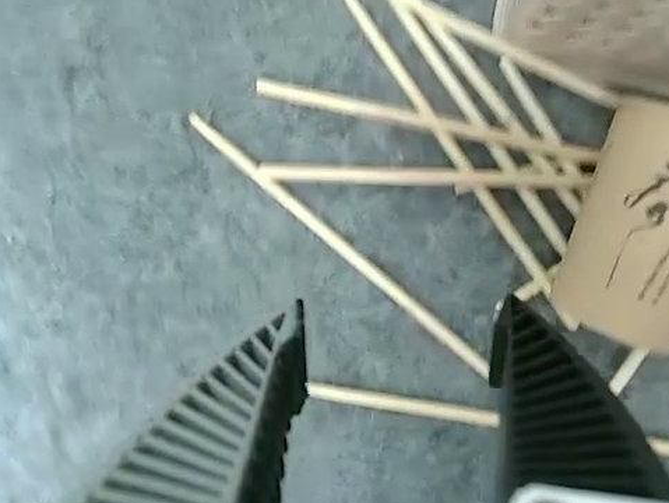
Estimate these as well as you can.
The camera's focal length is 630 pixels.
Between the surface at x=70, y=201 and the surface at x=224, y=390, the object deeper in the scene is the surface at x=70, y=201.
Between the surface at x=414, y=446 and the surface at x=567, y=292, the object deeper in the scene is the surface at x=414, y=446.
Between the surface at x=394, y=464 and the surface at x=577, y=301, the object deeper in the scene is the surface at x=394, y=464.
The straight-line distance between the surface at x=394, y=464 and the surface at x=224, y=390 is 19.3 centimetres.
